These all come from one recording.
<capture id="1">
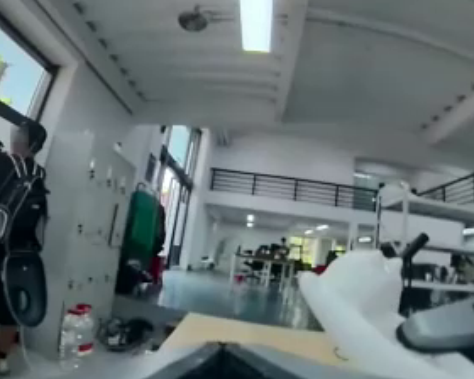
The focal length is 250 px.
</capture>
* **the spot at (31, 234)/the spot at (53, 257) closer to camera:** the spot at (31, 234)
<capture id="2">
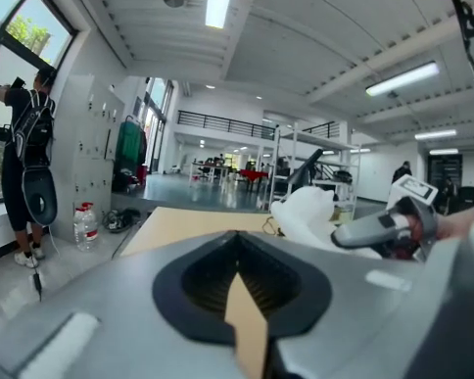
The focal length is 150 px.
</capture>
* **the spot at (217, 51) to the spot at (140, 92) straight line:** 7.3 feet
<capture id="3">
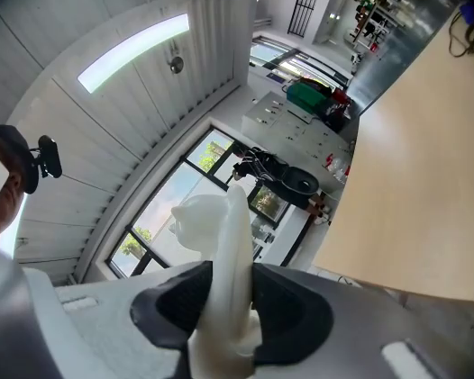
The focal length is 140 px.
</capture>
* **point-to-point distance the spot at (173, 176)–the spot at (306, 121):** 8.1 feet
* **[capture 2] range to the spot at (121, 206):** 7.2 feet
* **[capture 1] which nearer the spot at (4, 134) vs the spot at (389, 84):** the spot at (4, 134)
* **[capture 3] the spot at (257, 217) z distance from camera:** 7.4 feet
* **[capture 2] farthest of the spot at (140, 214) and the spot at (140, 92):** the spot at (140, 92)
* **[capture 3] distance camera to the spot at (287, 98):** 8.3 feet
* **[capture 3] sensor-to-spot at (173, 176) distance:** 7.8 feet
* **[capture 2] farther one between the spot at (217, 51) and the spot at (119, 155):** the spot at (119, 155)
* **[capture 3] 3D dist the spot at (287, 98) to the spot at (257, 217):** 8.3 feet
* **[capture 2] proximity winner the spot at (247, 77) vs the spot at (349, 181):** the spot at (247, 77)
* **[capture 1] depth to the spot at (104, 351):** 5.9 feet
